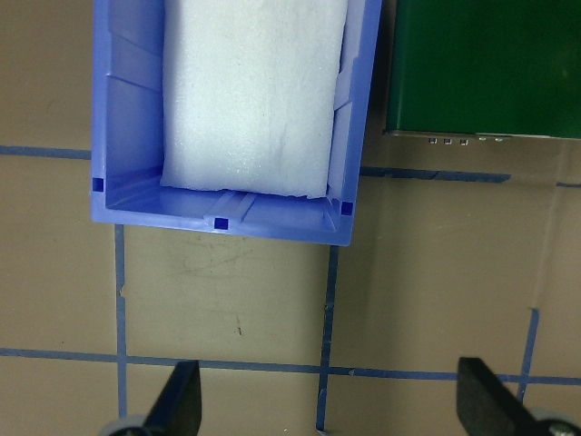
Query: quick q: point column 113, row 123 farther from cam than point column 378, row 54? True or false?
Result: False.
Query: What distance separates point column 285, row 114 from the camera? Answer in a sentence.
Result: The distance from the camera to point column 285, row 114 comes out to 41.0 centimetres.
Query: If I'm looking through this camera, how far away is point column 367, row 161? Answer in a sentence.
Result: In this image, the depth of point column 367, row 161 is roughly 45.1 centimetres.
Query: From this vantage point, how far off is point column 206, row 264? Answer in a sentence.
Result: The estimated depth of point column 206, row 264 from the camera is 47.3 centimetres.
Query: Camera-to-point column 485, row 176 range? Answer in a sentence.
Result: Point column 485, row 176 appears at a camera distance of 45.5 centimetres.
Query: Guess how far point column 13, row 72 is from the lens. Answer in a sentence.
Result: The distance from the camera to point column 13, row 72 is 43.2 centimetres.
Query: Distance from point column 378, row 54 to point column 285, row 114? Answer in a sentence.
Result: The distance from point column 285, row 114 to point column 378, row 54 is 11.5 centimetres.
